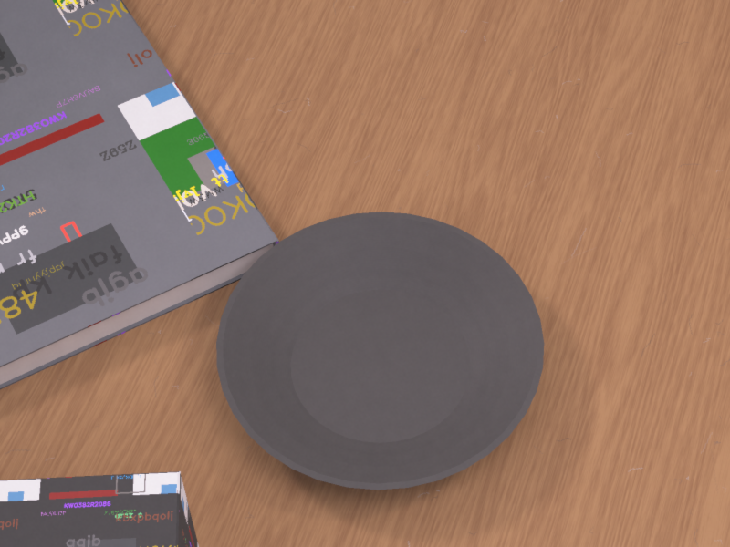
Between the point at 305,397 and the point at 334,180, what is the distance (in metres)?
0.13

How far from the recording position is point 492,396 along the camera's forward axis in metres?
0.71

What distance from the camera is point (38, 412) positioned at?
2.383 feet

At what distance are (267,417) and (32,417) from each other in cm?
11.0

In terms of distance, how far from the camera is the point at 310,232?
0.75 metres

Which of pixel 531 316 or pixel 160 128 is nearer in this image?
pixel 531 316

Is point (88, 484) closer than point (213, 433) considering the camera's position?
Yes

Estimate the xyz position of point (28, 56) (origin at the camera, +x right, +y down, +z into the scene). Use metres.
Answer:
(-0.175, -0.113, 0.828)

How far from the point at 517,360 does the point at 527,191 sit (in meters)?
0.11

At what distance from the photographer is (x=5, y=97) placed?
0.81 m

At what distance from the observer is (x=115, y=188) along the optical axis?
0.78 metres

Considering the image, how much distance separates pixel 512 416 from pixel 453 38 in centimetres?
24.5

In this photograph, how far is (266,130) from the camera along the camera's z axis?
2.686 feet

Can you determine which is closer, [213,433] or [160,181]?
[213,433]

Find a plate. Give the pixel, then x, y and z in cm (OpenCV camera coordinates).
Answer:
(380, 350), at (0.7, 3.6, 73.7)

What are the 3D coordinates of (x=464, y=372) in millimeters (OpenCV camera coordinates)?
(46, 45, 729)

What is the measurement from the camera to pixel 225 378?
70.9cm

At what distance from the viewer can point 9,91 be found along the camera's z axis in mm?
814
